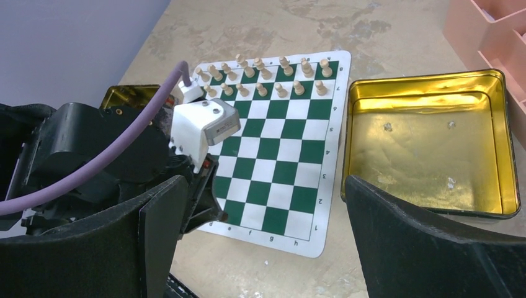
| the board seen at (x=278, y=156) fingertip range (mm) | 284 |
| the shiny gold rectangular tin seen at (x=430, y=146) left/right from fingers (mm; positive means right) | 213 |
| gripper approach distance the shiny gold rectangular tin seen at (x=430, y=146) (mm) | 144 |
